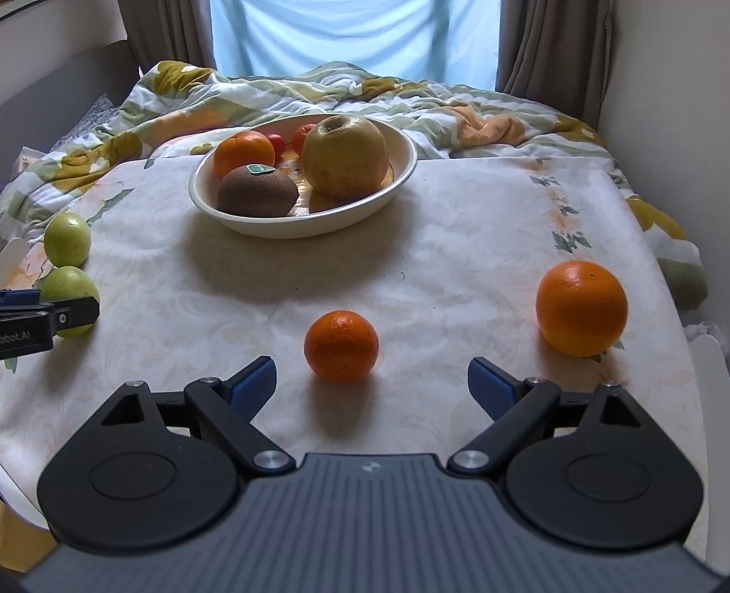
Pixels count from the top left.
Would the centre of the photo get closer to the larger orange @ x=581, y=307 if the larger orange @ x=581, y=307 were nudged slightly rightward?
No
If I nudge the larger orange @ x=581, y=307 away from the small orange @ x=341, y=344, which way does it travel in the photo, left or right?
Right
